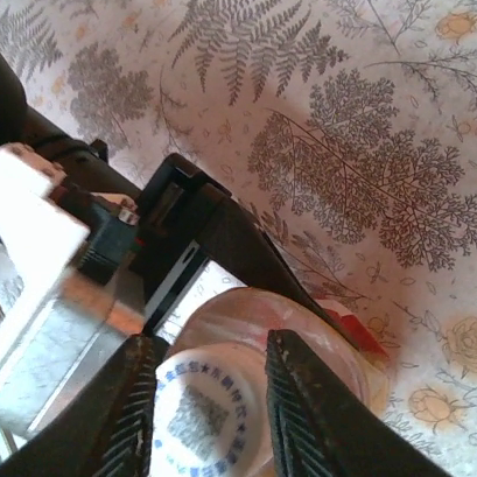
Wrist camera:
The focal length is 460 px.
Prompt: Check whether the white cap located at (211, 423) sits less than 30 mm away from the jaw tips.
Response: yes

